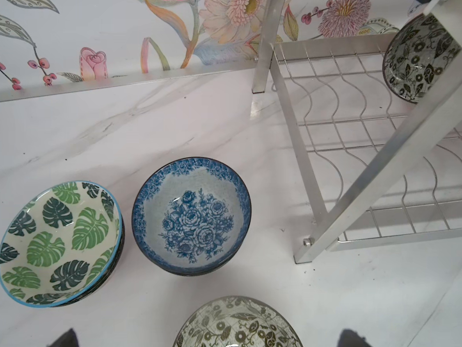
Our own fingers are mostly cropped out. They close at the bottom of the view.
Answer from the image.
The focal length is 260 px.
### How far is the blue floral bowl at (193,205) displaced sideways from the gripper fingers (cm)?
About 1.8 cm left, I think.

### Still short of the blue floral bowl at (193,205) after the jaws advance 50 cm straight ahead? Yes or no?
no

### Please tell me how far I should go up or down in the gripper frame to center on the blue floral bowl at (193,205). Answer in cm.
It's 5.8 cm down in the gripper's frame.

